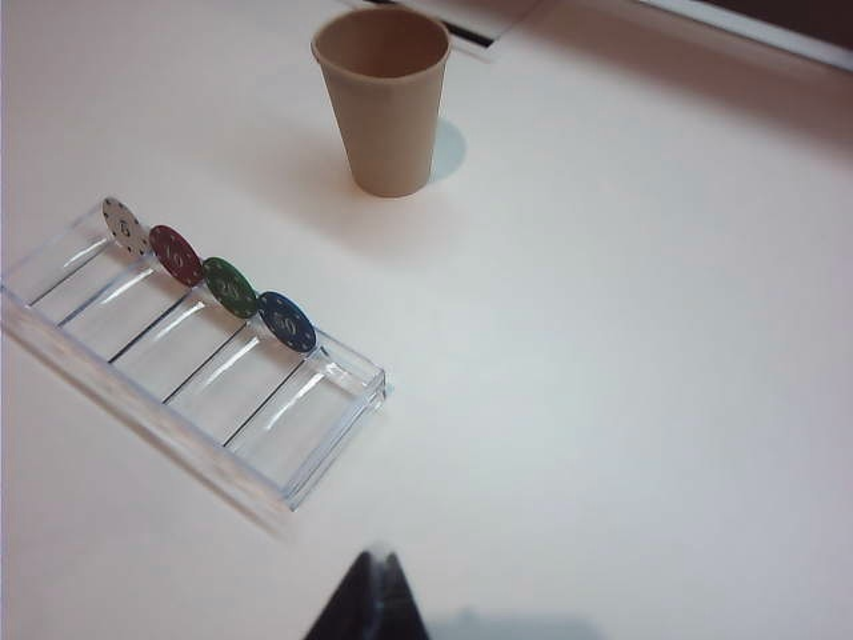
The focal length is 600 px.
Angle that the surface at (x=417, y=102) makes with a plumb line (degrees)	11
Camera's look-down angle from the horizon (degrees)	55
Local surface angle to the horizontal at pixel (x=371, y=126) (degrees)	81
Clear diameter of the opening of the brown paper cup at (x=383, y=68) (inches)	2.7
